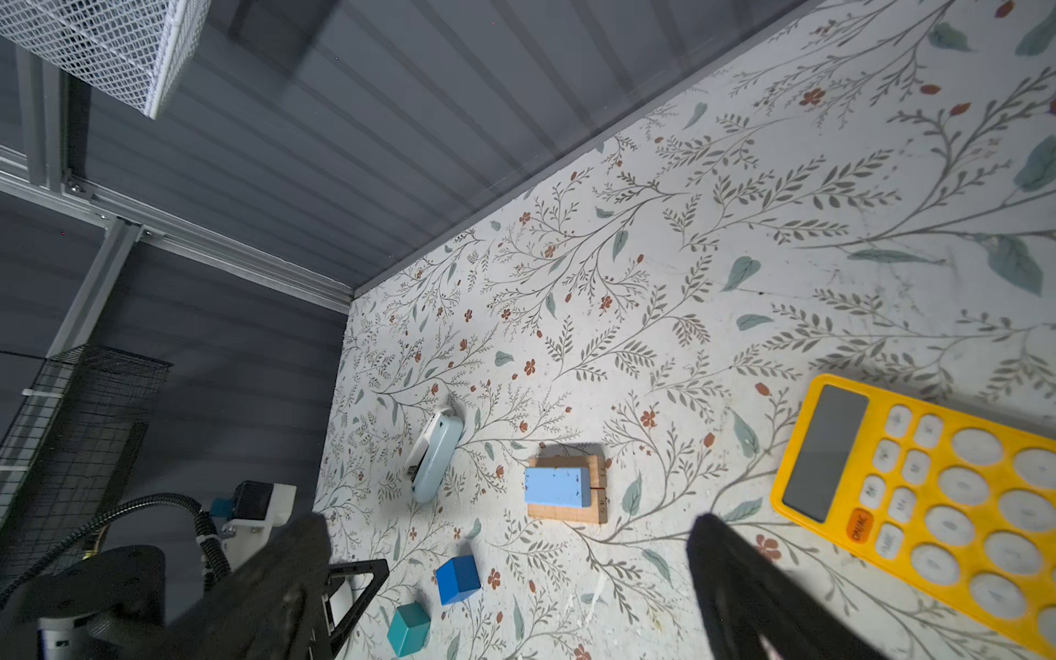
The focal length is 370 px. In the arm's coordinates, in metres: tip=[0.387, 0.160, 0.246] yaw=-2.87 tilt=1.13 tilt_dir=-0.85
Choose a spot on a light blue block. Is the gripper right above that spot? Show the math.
Light blue block: pixel (555, 487)
Spot straight below the gripper: (738, 529)
Error right in the image ≈ -0.127 m
Error up in the image ≈ 0.031 m
Image right, in the arm's axes = (cos(yaw), sin(yaw)) = (cos(-2.87), sin(-2.87)) = (-0.963, -0.268)
Image up, in the arm's axes = (-sin(yaw), cos(yaw)) = (0.268, -0.963)
Move = error right × image right + error up × image up = -0.127 × (-0.963, -0.268) + 0.031 × (0.268, -0.963) = (0.131, 0.004) m
Target = tip + move = (0.387, 0.160) + (0.131, 0.004) = (0.518, 0.164) m
Length of the move = √(0.131² + 0.004²) = 0.131 m
Lined up (within 0.02 m)? 0.131 ≥ 0.02, so no
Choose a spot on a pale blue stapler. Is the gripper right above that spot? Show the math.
Pale blue stapler: pixel (430, 455)
Spot straight below the gripper: (738, 529)
Error right in the image ≈ -0.306 m
Error up in the image ≈ 0.077 m
Image right, in the arm's axes = (cos(yaw), sin(yaw)) = (cos(-2.87), sin(-2.87)) = (-0.963, -0.268)
Image up, in the arm's axes = (-sin(yaw), cos(yaw)) = (0.268, -0.963)
Move = error right × image right + error up × image up = -0.306 × (-0.963, -0.268) + 0.077 × (0.268, -0.963) = (0.315, 0.008) m
Target = tip + move = (0.387, 0.160) + (0.315, 0.008) = (0.702, 0.168) m
Length of the move = √(0.315² + 0.008²) = 0.315 m
Lined up (within 0.02 m)? 0.315 ≥ 0.02, so no
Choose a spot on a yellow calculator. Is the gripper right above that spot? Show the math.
Yellow calculator: pixel (925, 487)
Spot straight below the gripper: (738, 529)
Error right in the image ≈ 0.095 m
Error up in the image ≈ 0.017 m
Image right, in the arm's axes = (cos(yaw), sin(yaw)) = (cos(-2.87), sin(-2.87)) = (-0.963, -0.268)
Image up, in the arm's axes = (-sin(yaw), cos(yaw)) = (0.268, -0.963)
Move = error right × image right + error up × image up = 0.095 × (-0.963, -0.268) + 0.017 × (0.268, -0.963) = (-0.087, -0.042) m
Target = tip + move = (0.387, 0.160) + (-0.087, -0.042) = (0.300, 0.118) m
Length of the move = √((-0.087)² + (-0.042)²) = 0.097 m
Lined up (within 0.02 m)? 0.097 ≥ 0.02, so no
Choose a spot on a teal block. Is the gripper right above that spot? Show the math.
Teal block: pixel (408, 631)
Spot straight below the gripper: (738, 529)
Error right in the image ≈ -0.328 m
Error up in the image ≈ -0.086 m
Image right, in the arm's axes = (cos(yaw), sin(yaw)) = (cos(-2.87), sin(-2.87)) = (-0.963, -0.268)
Image up, in the arm's axes = (-sin(yaw), cos(yaw)) = (0.268, -0.963)
Move = error right × image right + error up × image up = -0.328 × (-0.963, -0.268) + (-0.086) × (0.268, -0.963) = (0.293, 0.171) m
Target = tip + move = (0.387, 0.160) + (0.293, 0.171) = (0.680, 0.331) m
Length of the move = √(0.293² + 0.171²) = 0.339 m
Lined up (within 0.02 m)? 0.339 ≥ 0.02, so no
